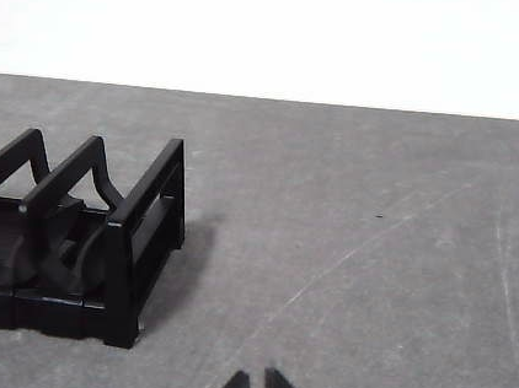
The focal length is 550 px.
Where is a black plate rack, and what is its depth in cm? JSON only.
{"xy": [46, 263], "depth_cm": 29.6}
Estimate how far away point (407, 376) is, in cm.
30.1
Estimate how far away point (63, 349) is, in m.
0.301
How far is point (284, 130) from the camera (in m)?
0.606
